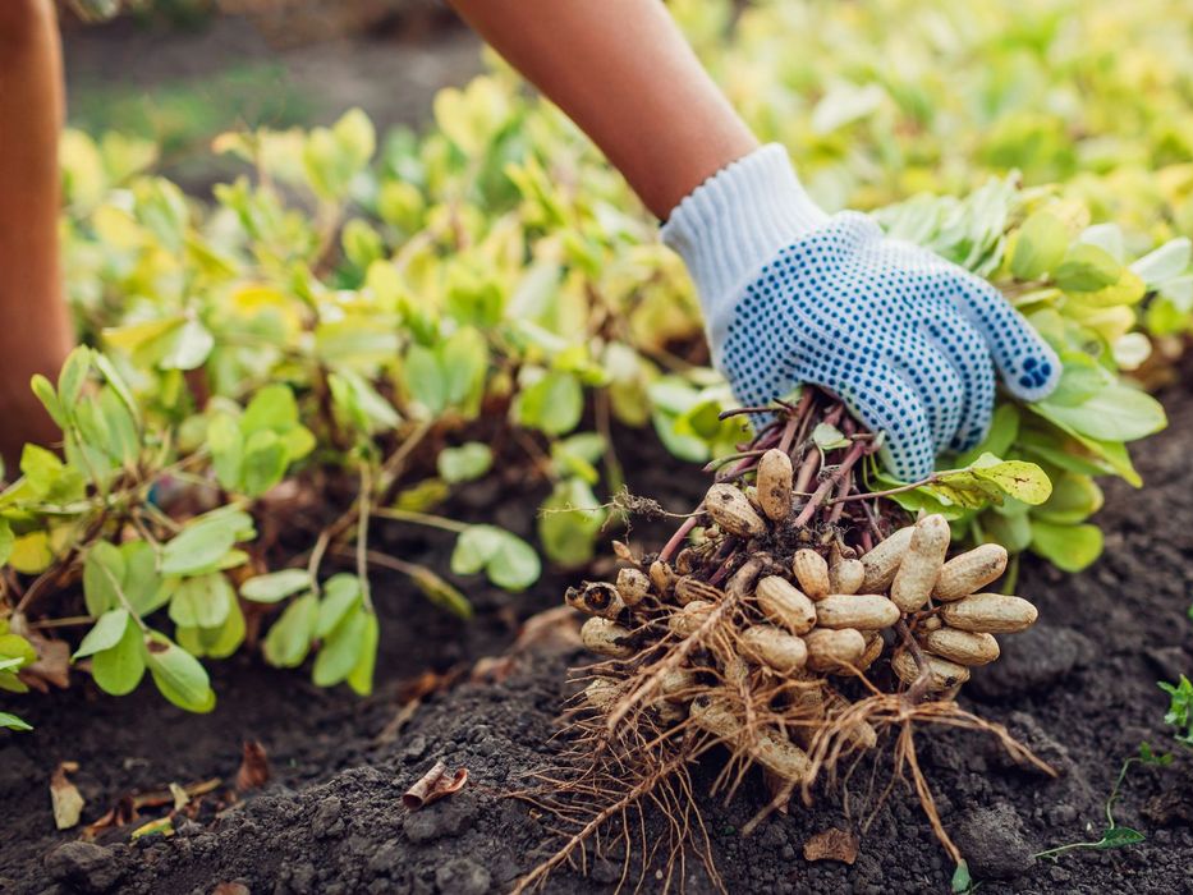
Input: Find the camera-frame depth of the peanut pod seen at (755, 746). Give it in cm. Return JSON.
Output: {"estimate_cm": 60.0}
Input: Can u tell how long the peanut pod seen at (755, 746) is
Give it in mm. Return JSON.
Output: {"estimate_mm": 51}
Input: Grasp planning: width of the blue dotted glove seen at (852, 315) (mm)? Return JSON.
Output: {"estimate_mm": 94}
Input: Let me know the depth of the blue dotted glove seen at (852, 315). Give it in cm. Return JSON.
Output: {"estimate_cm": 69.7}
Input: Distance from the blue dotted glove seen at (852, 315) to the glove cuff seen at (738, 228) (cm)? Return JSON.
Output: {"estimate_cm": 7.2}
